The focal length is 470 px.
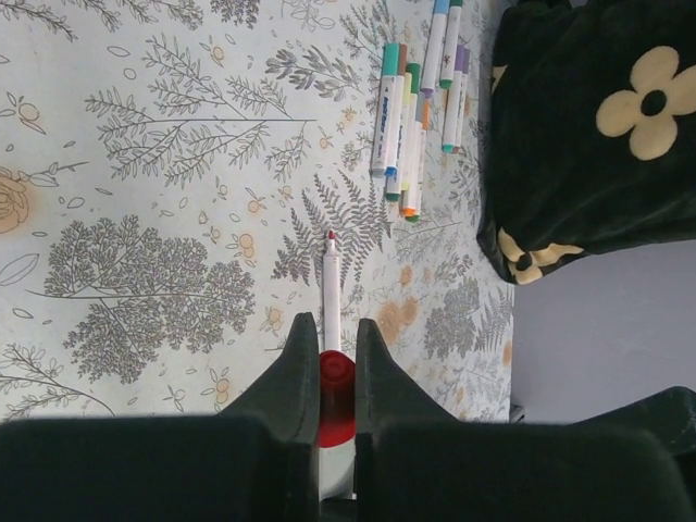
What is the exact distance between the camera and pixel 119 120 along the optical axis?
24.2 cm

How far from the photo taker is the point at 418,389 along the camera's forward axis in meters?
0.089

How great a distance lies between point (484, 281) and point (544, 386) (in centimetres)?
28.2

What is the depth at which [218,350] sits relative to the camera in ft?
0.984

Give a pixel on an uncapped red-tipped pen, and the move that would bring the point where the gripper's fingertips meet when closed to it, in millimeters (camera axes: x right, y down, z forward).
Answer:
(332,288), offset (-11, 2, 234)

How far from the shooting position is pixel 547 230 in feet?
1.921

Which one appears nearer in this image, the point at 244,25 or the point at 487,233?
the point at 244,25

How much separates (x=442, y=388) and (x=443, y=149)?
0.926 feet

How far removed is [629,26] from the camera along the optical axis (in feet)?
1.645

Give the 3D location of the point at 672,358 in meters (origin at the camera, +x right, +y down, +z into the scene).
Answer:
(0.475, 0.143, 0.674)

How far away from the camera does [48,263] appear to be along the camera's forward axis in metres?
0.220

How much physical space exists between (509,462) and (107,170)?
254 mm

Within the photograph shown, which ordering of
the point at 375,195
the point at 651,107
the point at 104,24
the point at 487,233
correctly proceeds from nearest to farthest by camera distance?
the point at 104,24, the point at 375,195, the point at 651,107, the point at 487,233

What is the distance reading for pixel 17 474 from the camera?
3.1cm

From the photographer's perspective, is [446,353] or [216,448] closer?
[216,448]

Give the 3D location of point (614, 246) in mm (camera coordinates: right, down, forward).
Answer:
(347, -19, 602)

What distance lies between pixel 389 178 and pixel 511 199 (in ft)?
0.756

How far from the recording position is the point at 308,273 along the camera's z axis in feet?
1.190
